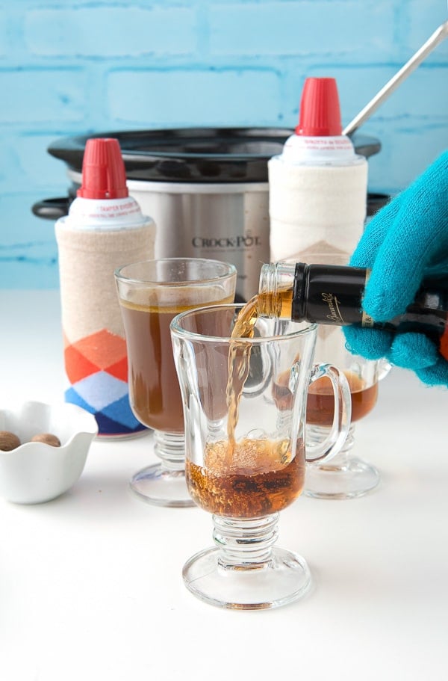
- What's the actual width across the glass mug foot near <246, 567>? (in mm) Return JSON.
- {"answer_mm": 67}
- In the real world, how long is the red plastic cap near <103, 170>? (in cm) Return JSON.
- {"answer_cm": 3.9}
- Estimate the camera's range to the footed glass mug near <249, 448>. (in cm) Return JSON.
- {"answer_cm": 74.4}
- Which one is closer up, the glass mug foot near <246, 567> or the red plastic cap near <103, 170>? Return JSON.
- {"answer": "glass mug foot"}
